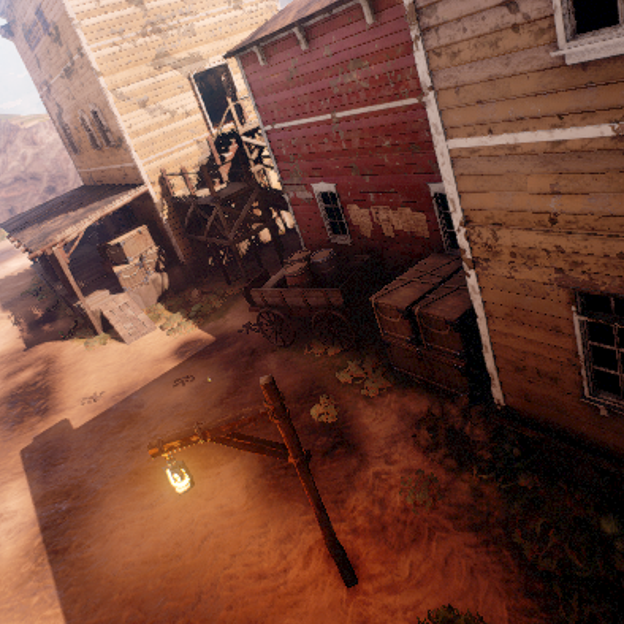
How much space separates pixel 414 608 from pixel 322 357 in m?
6.19

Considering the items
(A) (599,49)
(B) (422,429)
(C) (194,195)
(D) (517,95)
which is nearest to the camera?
(A) (599,49)

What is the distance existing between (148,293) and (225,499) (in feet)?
36.6

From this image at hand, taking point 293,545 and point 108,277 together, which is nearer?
point 293,545

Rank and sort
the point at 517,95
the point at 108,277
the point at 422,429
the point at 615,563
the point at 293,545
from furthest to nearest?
the point at 108,277
the point at 422,429
the point at 293,545
the point at 615,563
the point at 517,95

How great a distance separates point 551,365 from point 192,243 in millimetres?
14962

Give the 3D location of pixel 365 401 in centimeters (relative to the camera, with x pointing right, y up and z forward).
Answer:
(103, -173, 1039)

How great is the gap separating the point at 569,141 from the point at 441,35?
5.51 ft

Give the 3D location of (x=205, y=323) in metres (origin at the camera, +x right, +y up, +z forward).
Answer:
(-3.42, -0.32, 16.02)

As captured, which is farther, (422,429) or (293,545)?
(422,429)

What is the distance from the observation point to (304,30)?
10.5m

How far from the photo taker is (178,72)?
687 inches

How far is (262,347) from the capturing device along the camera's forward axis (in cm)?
1353

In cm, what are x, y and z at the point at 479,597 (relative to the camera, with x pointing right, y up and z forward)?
(199, -341, 661)

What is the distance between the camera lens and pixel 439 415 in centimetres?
893

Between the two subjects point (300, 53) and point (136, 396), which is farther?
point (136, 396)

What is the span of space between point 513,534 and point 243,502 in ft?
14.2

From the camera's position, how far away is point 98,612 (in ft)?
26.5

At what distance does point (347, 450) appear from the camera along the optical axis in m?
9.39

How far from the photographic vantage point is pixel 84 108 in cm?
1882

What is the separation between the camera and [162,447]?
19.3 feet

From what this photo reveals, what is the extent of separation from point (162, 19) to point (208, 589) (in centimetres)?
1733

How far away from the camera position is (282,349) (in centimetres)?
1314
